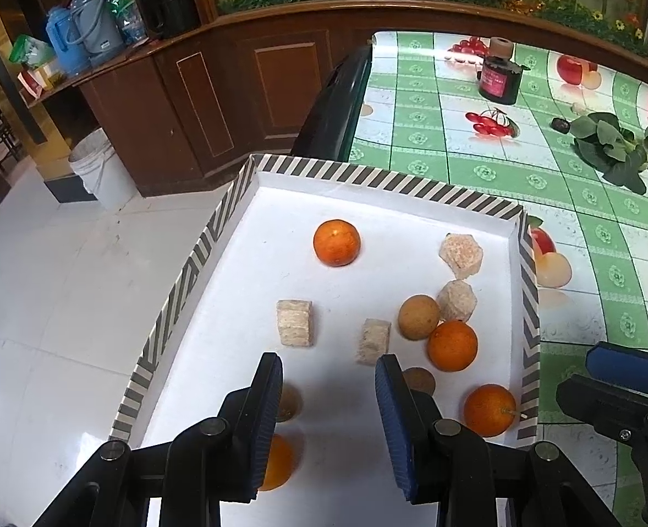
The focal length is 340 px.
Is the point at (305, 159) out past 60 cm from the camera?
No
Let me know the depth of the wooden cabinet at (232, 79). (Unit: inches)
About 46.6 in
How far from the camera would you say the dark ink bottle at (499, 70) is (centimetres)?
About 35.1 cm
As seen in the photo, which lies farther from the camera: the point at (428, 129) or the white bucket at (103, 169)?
The white bucket at (103, 169)
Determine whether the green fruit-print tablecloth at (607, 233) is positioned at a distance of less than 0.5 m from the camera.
Yes
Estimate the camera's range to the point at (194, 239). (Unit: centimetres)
About 133.6 cm
